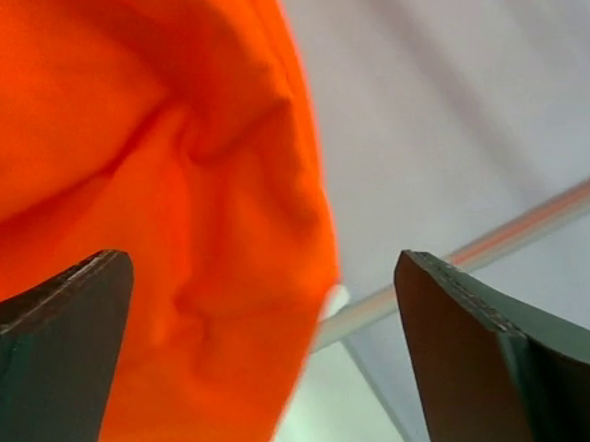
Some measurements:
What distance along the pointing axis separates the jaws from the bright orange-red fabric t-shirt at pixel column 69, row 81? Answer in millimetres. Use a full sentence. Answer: The forward offset of the bright orange-red fabric t-shirt from the gripper's fingertips along the gripper's axis is 65 millimeters.
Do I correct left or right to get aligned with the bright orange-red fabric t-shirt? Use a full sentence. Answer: Measured against the claw, the bright orange-red fabric t-shirt lies left.
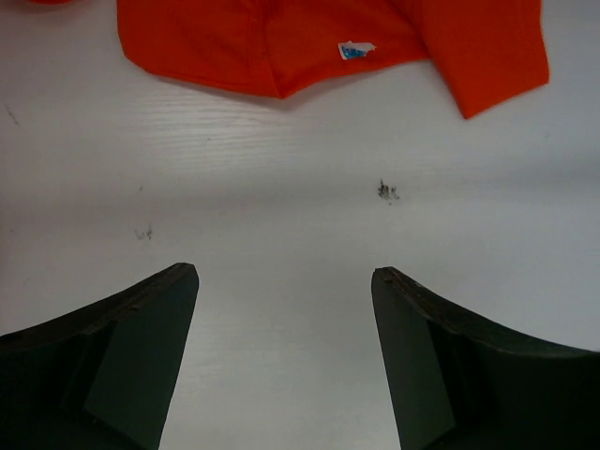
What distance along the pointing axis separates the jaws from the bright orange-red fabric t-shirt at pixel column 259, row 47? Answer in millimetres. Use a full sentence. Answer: The forward offset of the bright orange-red fabric t-shirt from the gripper's fingertips along the gripper's axis is 166 millimeters.
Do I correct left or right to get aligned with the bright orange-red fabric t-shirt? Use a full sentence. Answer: Measured against the claw, the bright orange-red fabric t-shirt lies left.
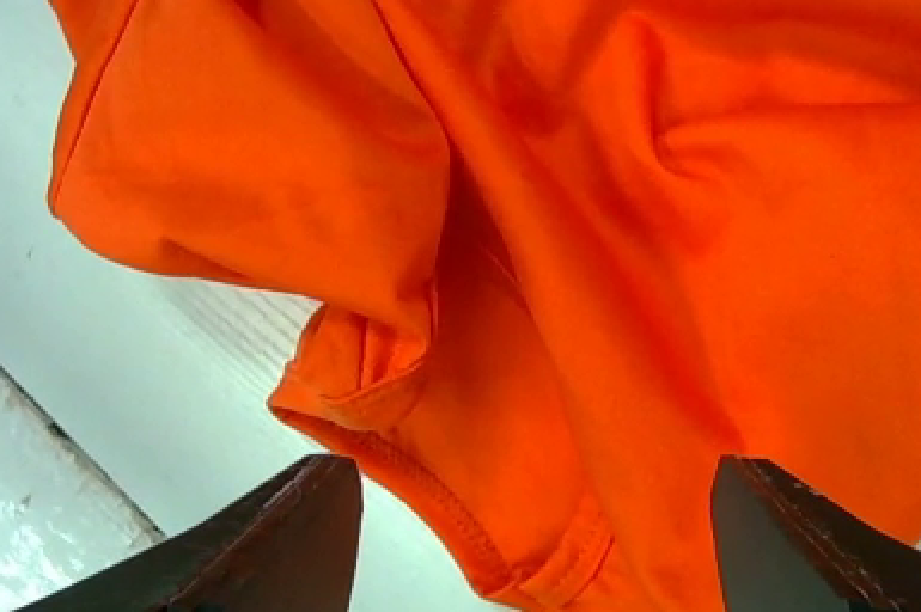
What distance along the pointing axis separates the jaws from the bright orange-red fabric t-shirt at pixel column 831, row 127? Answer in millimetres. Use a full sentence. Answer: The forward offset of the bright orange-red fabric t-shirt from the gripper's fingertips along the gripper's axis is 122 millimeters.
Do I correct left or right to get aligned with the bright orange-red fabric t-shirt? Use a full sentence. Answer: Measured against the claw, the bright orange-red fabric t-shirt lies right.
